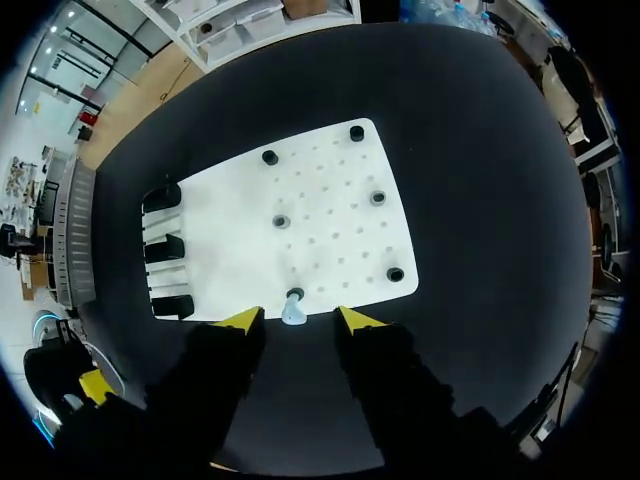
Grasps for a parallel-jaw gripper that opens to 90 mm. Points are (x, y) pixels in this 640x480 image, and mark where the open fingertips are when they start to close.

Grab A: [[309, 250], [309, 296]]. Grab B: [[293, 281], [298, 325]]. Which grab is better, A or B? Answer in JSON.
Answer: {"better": "B", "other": "finger_hits_object"}

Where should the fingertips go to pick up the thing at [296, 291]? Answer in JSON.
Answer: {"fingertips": [[277, 306], [321, 298]]}

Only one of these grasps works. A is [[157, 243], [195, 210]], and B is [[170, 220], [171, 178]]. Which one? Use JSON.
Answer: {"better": "B", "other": "misses"}

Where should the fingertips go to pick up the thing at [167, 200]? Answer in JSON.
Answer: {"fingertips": [[150, 218], [185, 180]]}

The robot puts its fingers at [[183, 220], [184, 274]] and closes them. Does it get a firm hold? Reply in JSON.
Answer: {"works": true}

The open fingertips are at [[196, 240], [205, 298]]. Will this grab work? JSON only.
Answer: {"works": false, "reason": "slips"}

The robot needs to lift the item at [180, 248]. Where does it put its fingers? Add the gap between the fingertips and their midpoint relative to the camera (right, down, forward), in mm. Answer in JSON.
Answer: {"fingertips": [[182, 219], [186, 274]], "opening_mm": 57, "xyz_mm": [-127, 14, 190]}

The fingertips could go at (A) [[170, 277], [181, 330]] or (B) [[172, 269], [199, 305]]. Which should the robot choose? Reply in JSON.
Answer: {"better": "A", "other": "slips"}

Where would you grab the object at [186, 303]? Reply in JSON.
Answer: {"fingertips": [[174, 285], [181, 323]]}

